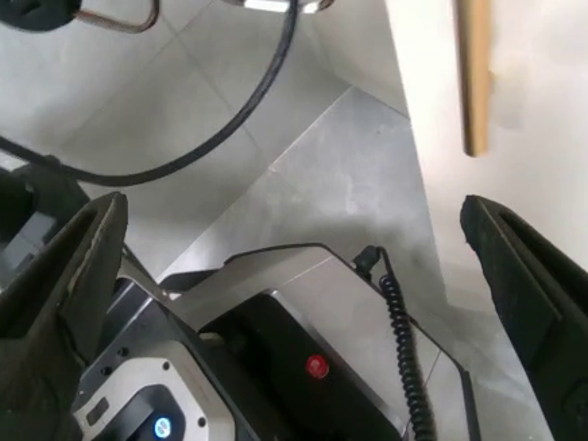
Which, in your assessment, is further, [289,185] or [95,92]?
[289,185]

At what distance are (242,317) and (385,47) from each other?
486 millimetres

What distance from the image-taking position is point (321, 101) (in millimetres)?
961

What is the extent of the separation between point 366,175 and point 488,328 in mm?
349

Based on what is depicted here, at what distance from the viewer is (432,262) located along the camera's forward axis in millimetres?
778

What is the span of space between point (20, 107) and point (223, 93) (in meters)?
0.334

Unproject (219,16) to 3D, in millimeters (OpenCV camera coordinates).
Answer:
(-121, -329, 702)

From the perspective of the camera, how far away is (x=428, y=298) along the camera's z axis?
74.9cm

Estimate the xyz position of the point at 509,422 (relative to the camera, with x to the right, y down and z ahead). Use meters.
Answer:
(0.302, 0.286, 0.643)

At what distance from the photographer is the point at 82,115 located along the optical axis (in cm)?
66.7

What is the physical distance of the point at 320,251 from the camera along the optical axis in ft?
2.650

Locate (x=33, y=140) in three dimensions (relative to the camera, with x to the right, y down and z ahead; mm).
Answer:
(-401, -122, 650)

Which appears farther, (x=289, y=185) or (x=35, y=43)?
(x=289, y=185)

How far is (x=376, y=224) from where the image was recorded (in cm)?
83.2

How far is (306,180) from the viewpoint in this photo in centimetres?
92.2

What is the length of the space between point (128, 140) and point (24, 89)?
0.181 meters

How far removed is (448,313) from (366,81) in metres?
0.448

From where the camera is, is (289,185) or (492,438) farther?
(289,185)

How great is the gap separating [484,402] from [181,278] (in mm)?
532

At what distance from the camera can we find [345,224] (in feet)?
2.798

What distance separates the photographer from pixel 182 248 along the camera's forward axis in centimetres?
99.0
